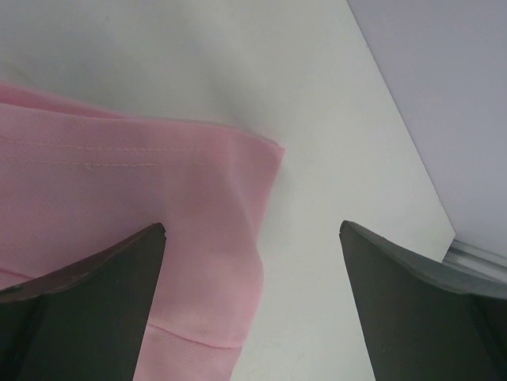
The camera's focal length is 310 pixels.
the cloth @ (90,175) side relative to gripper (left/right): left
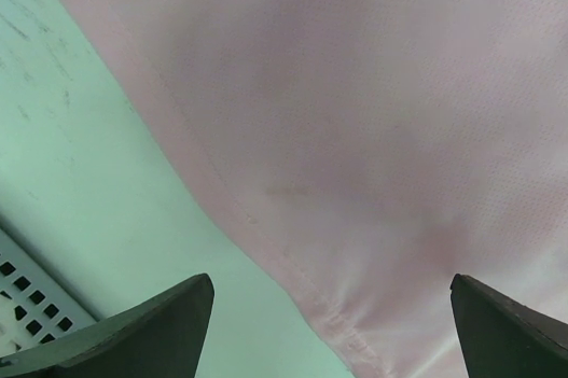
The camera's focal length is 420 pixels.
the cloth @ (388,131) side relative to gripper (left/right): right
